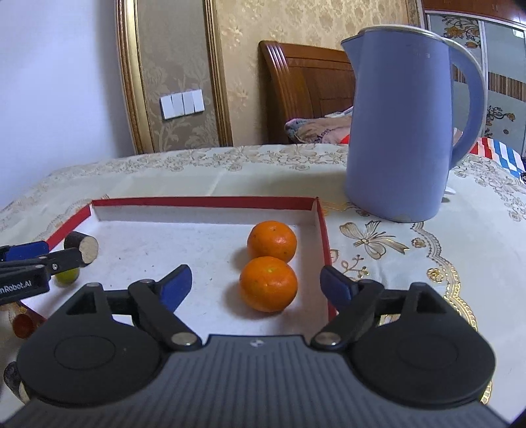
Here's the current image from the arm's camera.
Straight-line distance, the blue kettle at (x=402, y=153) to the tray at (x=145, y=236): 31.9 cm.
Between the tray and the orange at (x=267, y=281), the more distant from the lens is the tray.
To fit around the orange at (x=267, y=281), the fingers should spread 4.3 cm.
